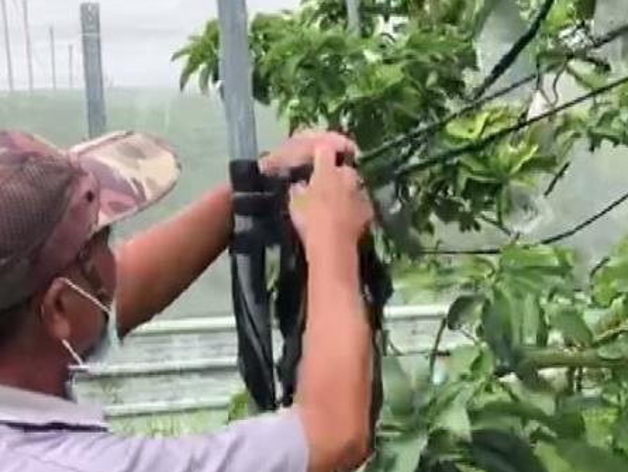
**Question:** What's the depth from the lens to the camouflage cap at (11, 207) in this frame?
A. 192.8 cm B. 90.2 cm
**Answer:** A.

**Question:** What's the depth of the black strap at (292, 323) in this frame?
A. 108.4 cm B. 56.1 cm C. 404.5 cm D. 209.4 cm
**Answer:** D.

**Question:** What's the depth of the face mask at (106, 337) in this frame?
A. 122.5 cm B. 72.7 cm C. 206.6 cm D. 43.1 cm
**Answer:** C.

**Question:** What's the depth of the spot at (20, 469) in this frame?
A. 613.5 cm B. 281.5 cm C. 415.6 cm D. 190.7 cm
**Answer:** D.

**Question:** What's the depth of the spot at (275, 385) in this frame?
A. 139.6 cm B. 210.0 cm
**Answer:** B.

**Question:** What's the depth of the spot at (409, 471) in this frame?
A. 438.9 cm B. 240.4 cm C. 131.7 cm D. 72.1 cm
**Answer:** B.

